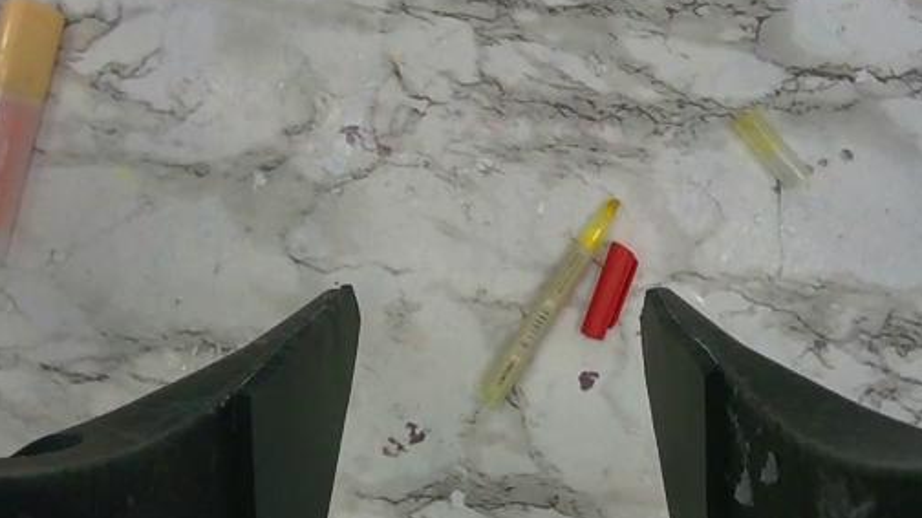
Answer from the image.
The approach-axis offset between the TCP and the red cap at pixel x=619, y=268 is 0.101m.
Looking down the gripper's axis, the fingertips are behind the yellow cap at pixel x=30, y=30 by 0.180m.
The lateral offset of the yellow pen from the gripper fingertips is 0.008m right.
Centering the tool tip on the yellow cap at pixel x=30, y=30 calls for a sideways translation of 0.209m left.
Relative to the gripper, the translucent yellowish pen cap at pixel x=595, y=235 is on the right.
The red cap at pixel x=619, y=268 lies to the gripper's right.
The remaining forward travel before the fingers are even with the translucent yellowish pen cap at pixel x=595, y=235 is 0.114m.
